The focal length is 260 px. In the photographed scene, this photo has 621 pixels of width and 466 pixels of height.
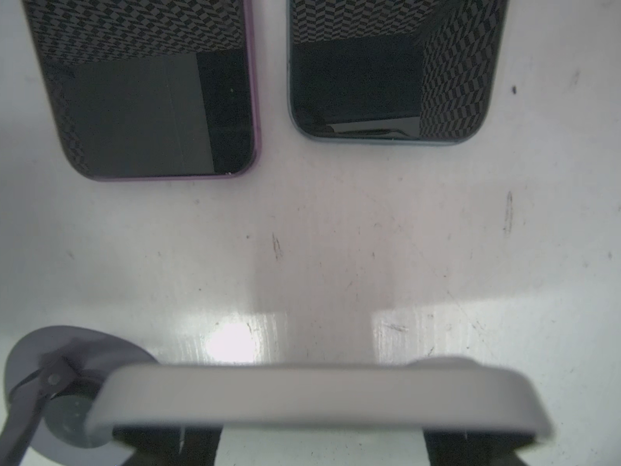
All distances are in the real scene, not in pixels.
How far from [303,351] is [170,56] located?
0.122 metres

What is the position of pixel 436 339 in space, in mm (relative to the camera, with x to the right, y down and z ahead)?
(60, 47, 121)

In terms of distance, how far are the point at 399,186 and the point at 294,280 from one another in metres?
0.058

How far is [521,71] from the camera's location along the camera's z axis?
9.8 centimetres

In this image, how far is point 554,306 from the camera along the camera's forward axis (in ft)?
0.390

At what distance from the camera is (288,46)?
0.299ft

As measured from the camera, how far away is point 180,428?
0.069 meters

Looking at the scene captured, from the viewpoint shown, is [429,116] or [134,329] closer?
[429,116]

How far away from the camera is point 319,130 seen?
9.6cm

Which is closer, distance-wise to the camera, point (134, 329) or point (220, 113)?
point (220, 113)

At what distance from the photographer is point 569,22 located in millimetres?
95

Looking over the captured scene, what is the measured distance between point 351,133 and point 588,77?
91mm

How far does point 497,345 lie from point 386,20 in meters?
0.137

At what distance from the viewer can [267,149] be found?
0.337 ft

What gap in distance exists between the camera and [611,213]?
4.32 inches

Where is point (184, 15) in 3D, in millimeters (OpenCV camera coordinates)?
(-41, -66, 88)

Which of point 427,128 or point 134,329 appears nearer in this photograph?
point 427,128

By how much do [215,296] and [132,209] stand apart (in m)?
0.048

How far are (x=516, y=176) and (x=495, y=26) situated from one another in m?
0.051

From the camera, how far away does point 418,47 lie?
90 mm

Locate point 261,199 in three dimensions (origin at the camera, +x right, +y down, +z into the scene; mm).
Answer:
(-20, -13, 106)
